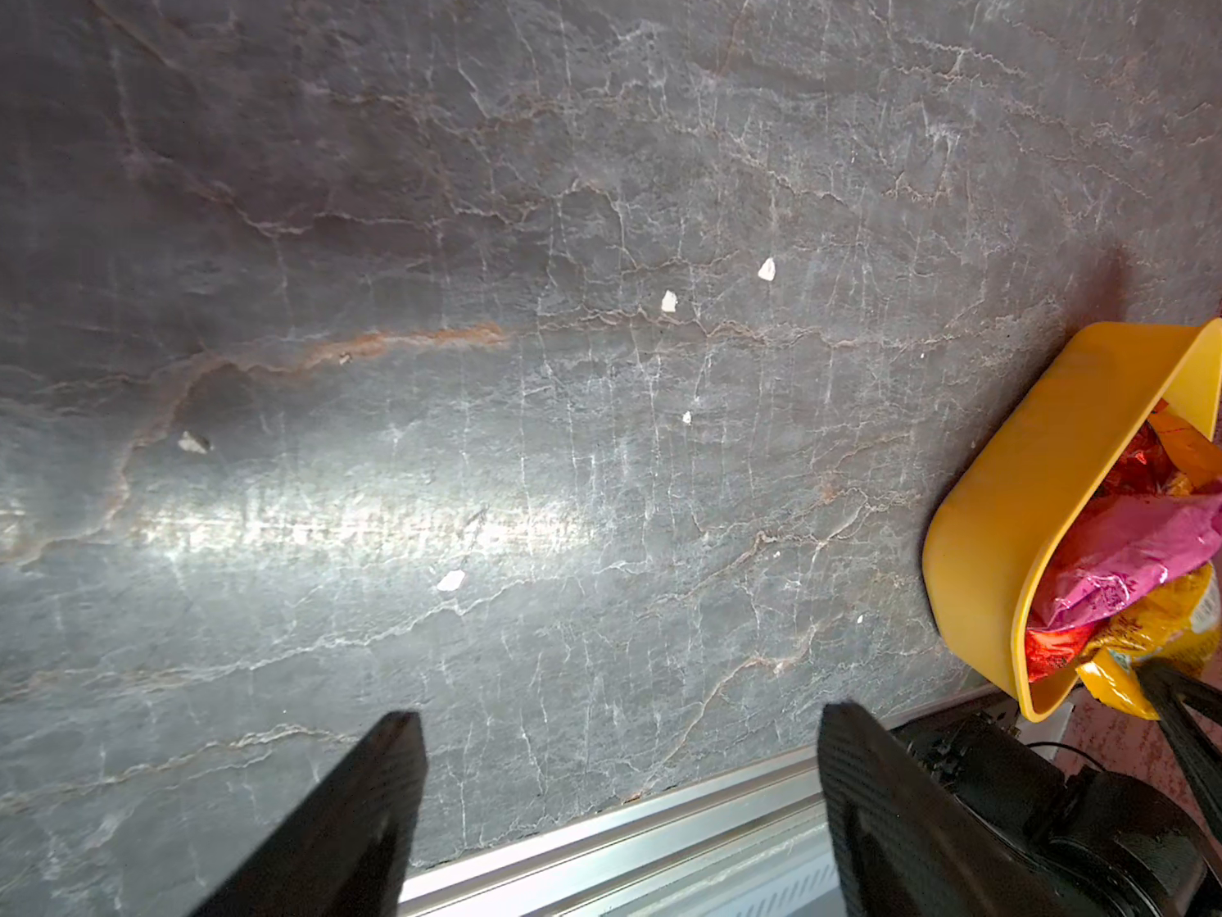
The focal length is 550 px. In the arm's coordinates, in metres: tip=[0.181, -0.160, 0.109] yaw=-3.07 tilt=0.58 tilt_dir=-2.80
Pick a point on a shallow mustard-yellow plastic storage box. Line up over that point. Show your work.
Shallow mustard-yellow plastic storage box: pixel (1008, 512)
Where the gripper would land: (455, 504)
Offset right in the picture: about 0.283 m
Offset up in the picture: about -0.062 m
Picture right, in the arm's axes = (cos(yaw), sin(yaw)) = (cos(-3.07), sin(-3.07)) = (-0.997, -0.072)
Picture up, in the arm's axes = (-sin(yaw), cos(yaw)) = (0.072, -0.997)
Move = offset right * picture right + offset up * picture up = 0.283 * (-0.997, -0.072) + (-0.062) * (0.072, -0.997) = (-0.287, 0.041) m
Target = tip + move = (0.181, -0.160) + (-0.287, 0.041) = (-0.106, -0.119) m
Length of the move = sqrt((-0.287)^2 + 0.041^2) = 0.290 m
Lined up already (within 0.02 m)? 0.290 >= 0.02, so no
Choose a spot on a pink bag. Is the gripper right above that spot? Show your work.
Pink bag: pixel (1139, 539)
Where the gripper would land: (455, 504)
Offset right in the picture: about 0.323 m
Offset up in the picture: about -0.068 m
Picture right, in the arm's axes = (cos(yaw), sin(yaw)) = (cos(-3.07), sin(-3.07)) = (-0.997, -0.072)
Picture up, in the arm's axes = (-sin(yaw), cos(yaw)) = (0.072, -0.997)
Move = offset right * picture right + offset up * picture up = 0.323 * (-0.997, -0.072) + (-0.068) * (0.072, -0.997) = (-0.327, 0.045) m
Target = tip + move = (0.181, -0.160) + (-0.327, 0.045) = (-0.146, -0.115) m
Length of the move = sqrt((-0.327)^2 + 0.045^2) = 0.330 m
Lined up (within 0.02 m)? 0.330 >= 0.02, so no
